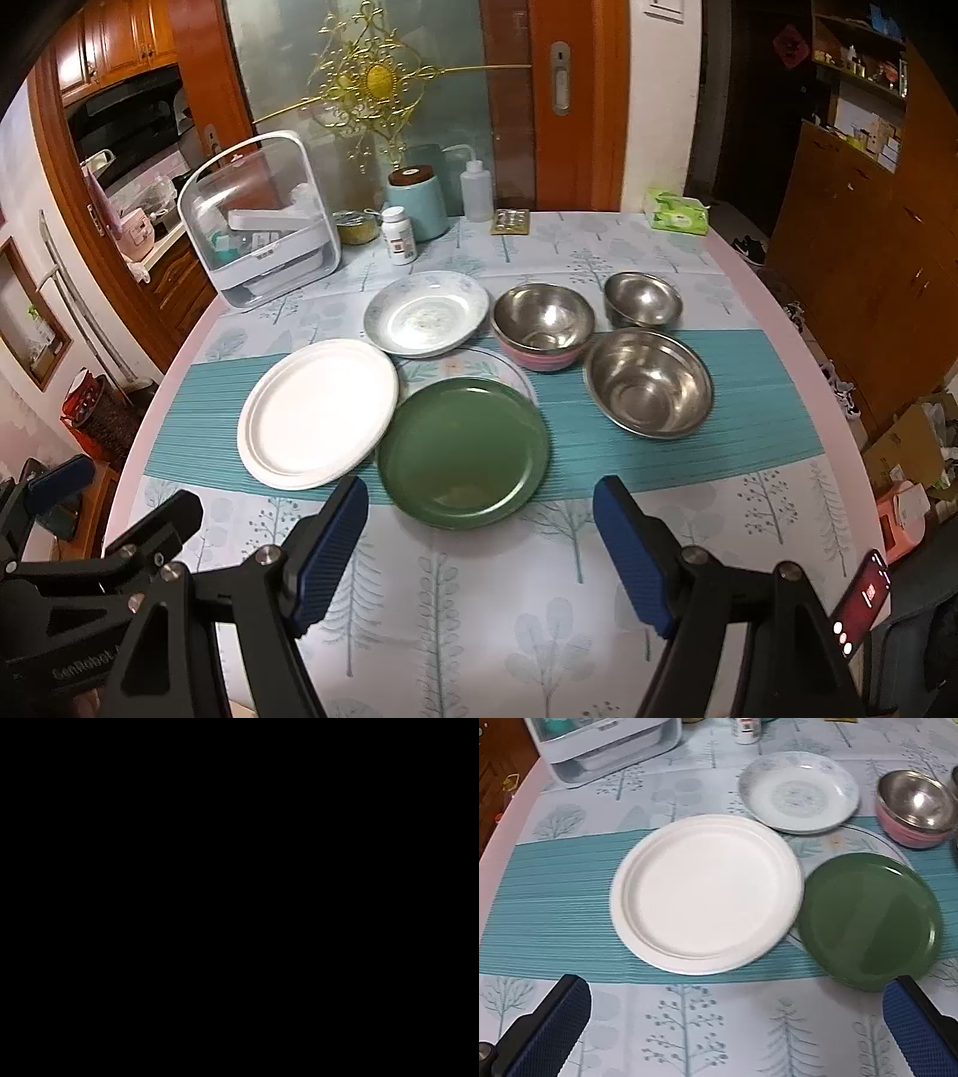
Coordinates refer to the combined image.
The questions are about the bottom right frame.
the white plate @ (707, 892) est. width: 22.7 centimetres.
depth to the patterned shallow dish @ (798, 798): 49.7 centimetres.
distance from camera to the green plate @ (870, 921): 37.5 centimetres.
